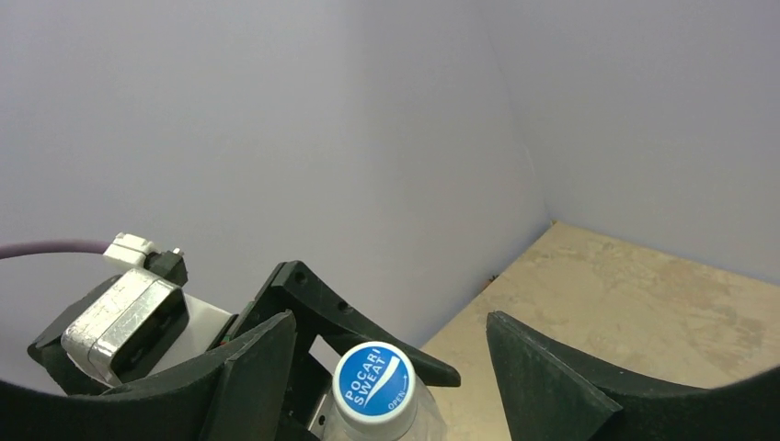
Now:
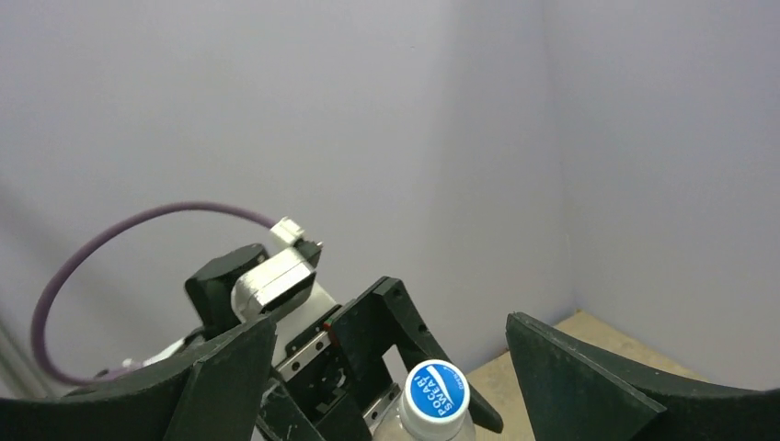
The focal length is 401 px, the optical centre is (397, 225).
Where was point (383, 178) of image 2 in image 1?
[307, 138]
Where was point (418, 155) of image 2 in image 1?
[339, 102]
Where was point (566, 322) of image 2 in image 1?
[544, 237]
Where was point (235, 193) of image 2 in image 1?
[141, 198]
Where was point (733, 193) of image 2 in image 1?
[687, 57]
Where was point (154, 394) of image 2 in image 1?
on the gripper
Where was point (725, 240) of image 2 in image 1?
[686, 112]
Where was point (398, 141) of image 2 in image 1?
[312, 90]
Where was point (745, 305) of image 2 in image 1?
[718, 177]
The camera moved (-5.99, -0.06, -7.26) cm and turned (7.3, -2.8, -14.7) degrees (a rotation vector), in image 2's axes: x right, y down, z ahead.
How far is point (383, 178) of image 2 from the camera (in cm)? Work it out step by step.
In image 1: (307, 138)
Lens distortion: small
Corrected for the turn = (307, 138) rotated by (-7.3, 2.8, 14.7) degrees = (347, 174)
Shift in x = 347 - 383 = -36 px
Pixels from centre = 347 - 397 = -50 px
Depth = (focal length × move right - pixels from centre × move ahead) / shift = (401 × (-5.99) - (-50) × (-7.26)) / (-36) = (-2401.99 - 363) / (-36) = -2764.99 / (-36) = 76.8 cm
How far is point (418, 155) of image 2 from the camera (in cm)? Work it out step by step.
In image 1: (339, 102)
Lens distortion: small
Corrected for the turn = (339, 102) rotated by (-7.3, 2.8, 14.7) degrees = (386, 148)
Shift in x = 386 - 418 = -32 px
Pixels from centre = 386 - 397 = -11 px
Depth = (focal length × move right - pixels from centre × move ahead) / shift = (401 × (-5.99) - (-11) × (-7.26)) / (-32) = (-2401.99 - 79.86) / (-32) = -2481.85 / (-32) = 77.6 cm
